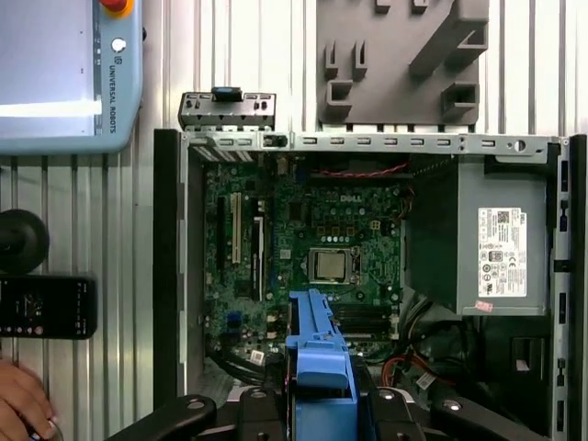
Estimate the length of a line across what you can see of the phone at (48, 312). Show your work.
True span ≈ 8.0 cm
Edges: (48, 276), (48, 338)
Span in pixels = 338 − 276 = 62 px
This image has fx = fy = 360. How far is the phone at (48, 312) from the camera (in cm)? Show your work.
Distance = focal length × true span / span in pixels = 360 × 8.0 / 62 = 46.5 cm
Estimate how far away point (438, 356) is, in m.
0.461
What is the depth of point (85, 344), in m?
0.470
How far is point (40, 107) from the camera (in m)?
0.434
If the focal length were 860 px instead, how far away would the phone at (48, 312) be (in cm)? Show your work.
Distance = focal length × true span / span in pixels = 860 × 8.0 / 62 = 111.0 cm
